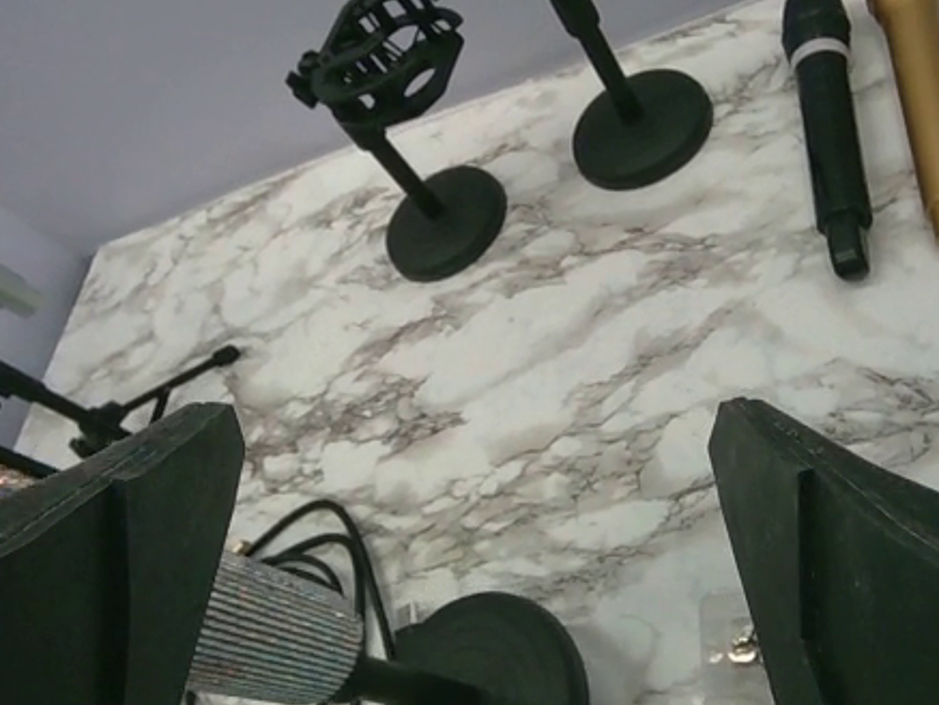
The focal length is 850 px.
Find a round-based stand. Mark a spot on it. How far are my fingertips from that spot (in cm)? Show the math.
Where the fingertips would meet: pixel (474, 423), depth ≈ 14.9 cm
Round-based stand: pixel (619, 155), depth ≈ 62.8 cm
Ahead = object depth − fingertip depth = 62.8 − 14.9 = 47.9 cm
Right of the fingertips ≈ 8.9 cm
Down from the fingertips ≈ -13.6 cm
Distance = √(ahead² + right² + down²) = √(47.9² + 8.9² + (-13.6)²) = 50.6 cm
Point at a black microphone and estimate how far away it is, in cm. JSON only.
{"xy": [815, 16], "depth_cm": 56.9}
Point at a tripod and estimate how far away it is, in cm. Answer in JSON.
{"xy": [3, 381], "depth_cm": 62.4}
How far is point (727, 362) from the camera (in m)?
0.508
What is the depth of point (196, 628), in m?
0.128
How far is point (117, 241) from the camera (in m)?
0.991
